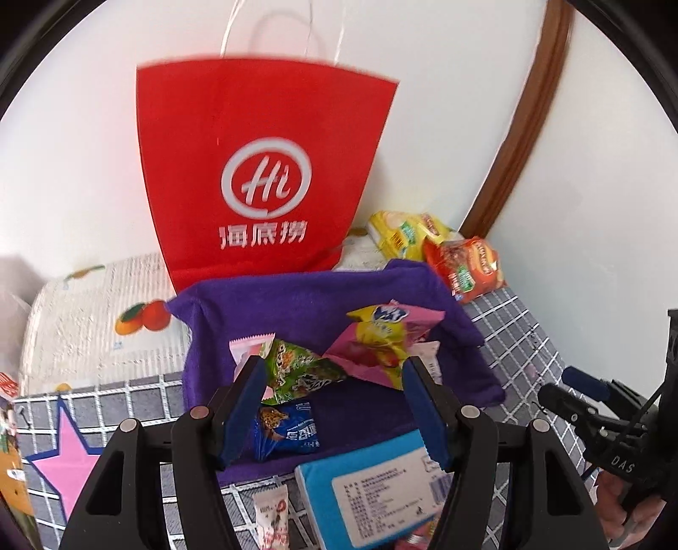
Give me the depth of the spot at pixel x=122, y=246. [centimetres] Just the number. 29.1
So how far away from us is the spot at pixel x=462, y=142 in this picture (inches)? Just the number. 16.8
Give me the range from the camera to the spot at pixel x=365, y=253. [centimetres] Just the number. 43.7
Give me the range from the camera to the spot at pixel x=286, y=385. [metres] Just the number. 0.227
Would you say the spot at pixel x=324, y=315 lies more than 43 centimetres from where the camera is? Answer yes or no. No
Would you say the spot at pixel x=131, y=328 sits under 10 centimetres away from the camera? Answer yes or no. No
